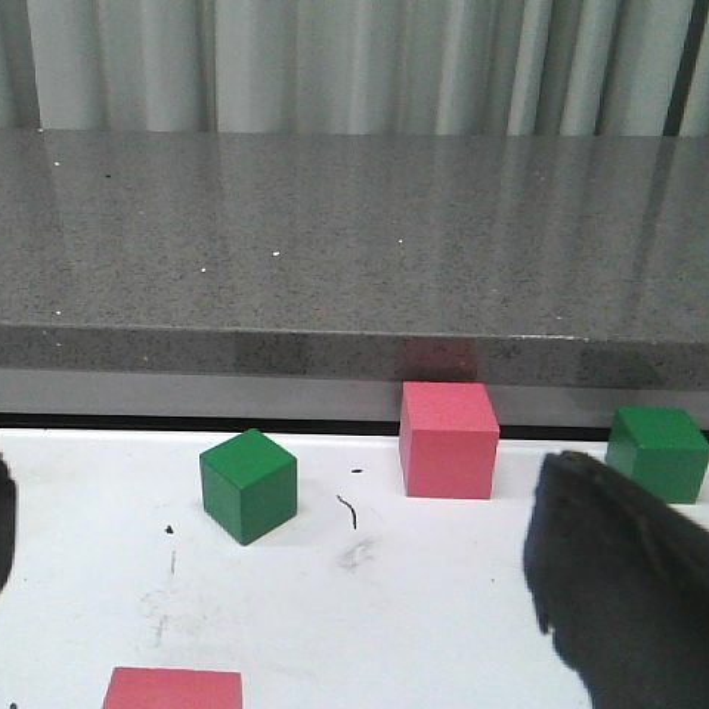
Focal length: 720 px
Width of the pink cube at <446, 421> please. It's about 69 millimeters across.
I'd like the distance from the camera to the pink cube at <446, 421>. About 499 millimeters.
